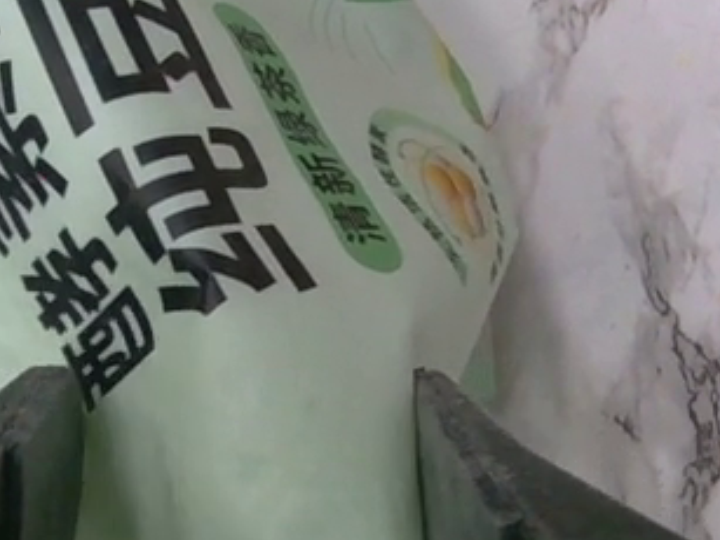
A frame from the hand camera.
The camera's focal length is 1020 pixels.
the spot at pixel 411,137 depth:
18.7 cm
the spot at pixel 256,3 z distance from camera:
17.6 cm
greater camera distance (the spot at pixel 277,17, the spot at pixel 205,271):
The spot at pixel 277,17
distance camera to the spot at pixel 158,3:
15.8 cm
